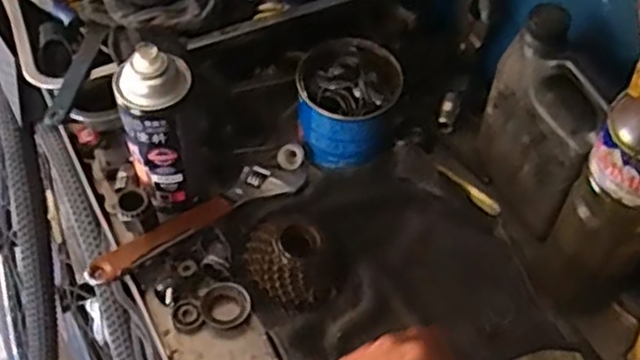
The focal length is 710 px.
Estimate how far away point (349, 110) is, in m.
0.673
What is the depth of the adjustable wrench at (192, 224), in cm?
68.1
